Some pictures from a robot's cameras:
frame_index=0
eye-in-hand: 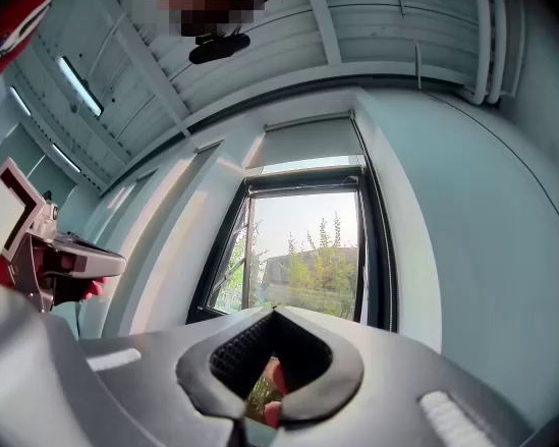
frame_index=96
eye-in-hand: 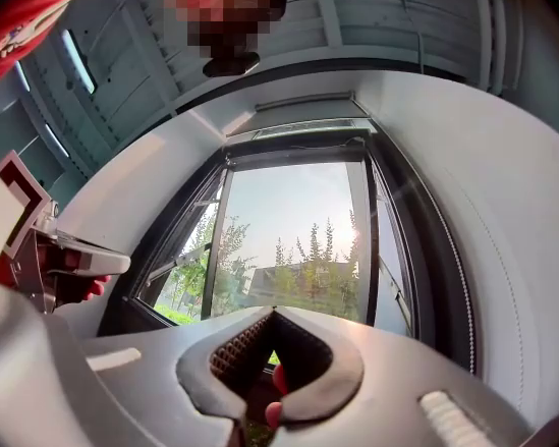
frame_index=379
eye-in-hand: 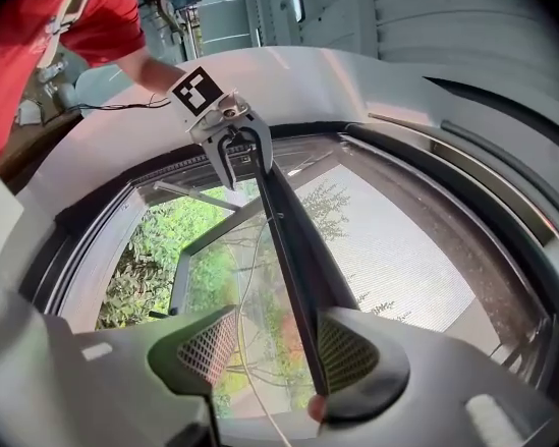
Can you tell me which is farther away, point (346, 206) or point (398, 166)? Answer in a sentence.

The farther one is point (346, 206).

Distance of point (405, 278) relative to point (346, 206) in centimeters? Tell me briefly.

approx 22.9 cm

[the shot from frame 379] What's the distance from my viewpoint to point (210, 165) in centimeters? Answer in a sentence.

It's about 43.4 cm away.

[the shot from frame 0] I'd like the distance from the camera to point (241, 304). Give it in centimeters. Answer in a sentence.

The camera is 88.9 cm from point (241, 304).

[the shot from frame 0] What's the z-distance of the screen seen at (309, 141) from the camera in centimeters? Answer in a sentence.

It's 101.7 cm away.

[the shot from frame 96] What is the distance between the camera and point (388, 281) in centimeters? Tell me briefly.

Roughly 35.8 cm from the viewpoint.

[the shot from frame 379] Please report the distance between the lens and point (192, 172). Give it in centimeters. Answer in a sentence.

That's 43.7 cm.

